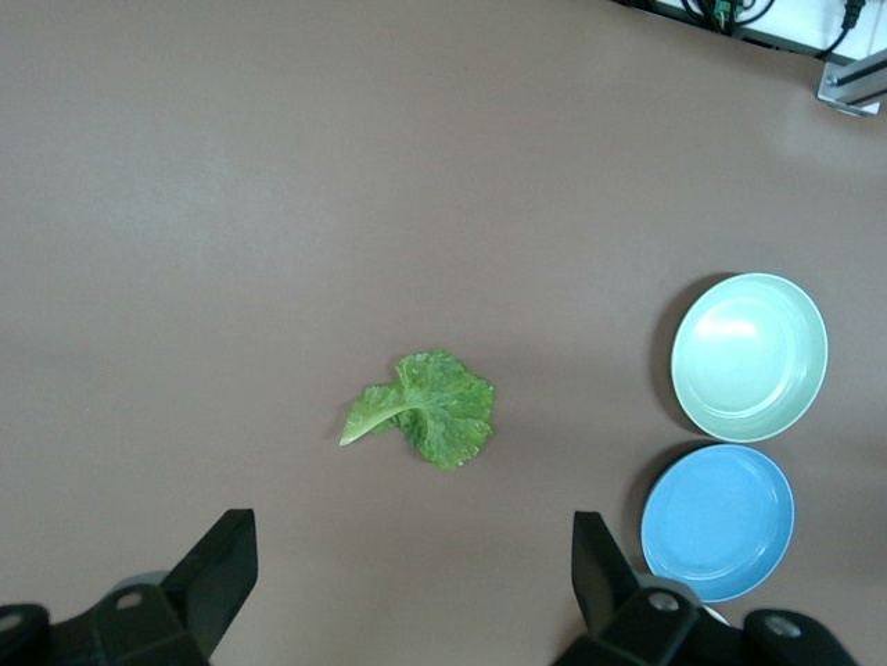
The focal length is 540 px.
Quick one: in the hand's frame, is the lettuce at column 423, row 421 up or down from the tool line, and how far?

6.4cm down

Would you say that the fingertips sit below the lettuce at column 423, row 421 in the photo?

Yes

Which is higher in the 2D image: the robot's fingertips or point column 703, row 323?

Point column 703, row 323

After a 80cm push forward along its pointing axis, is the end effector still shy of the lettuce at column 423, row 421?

No

